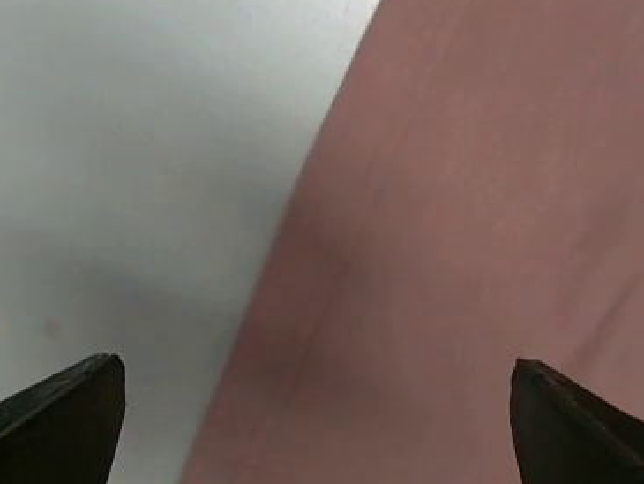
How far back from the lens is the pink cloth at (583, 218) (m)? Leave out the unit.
0.235
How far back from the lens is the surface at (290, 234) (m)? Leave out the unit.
0.237
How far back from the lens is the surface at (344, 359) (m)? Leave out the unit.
0.248
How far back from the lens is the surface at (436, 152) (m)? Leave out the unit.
0.229
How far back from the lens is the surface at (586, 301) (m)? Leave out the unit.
0.243
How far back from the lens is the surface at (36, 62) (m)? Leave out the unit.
0.223
